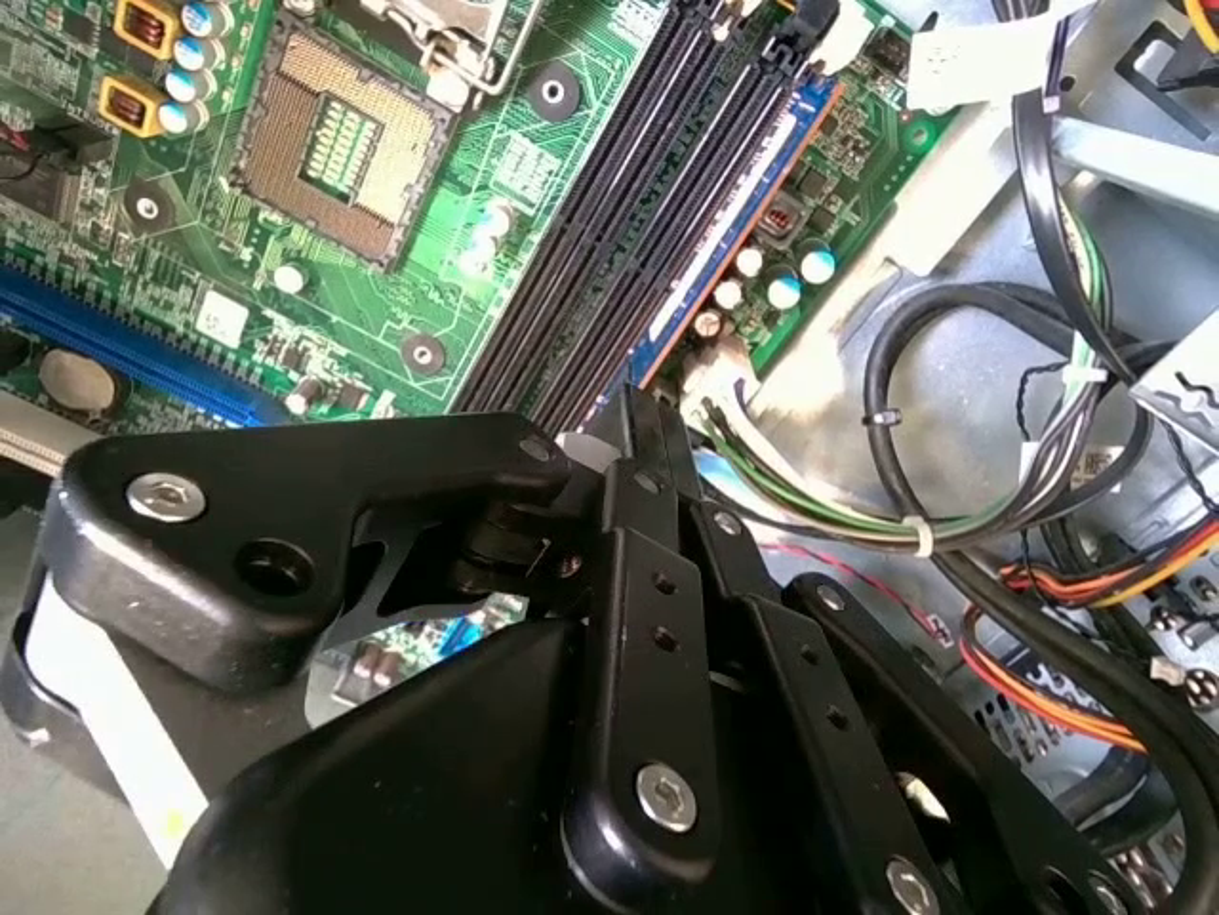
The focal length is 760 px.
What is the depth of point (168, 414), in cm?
21.9
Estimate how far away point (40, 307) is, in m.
0.197
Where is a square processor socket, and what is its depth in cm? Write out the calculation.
Location: (339, 147)
Edges: (253, 97), (423, 192)
Apparent span = sqrt((423 - 253)^2 + (192 - 97)^2) = 195 px
Real span ≈ 4.3 cm
Distance from the camera = focal length * real span / apparent span = 760 * 4.3 / 195 = 16.8 cm
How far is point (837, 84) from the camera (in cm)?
13.9
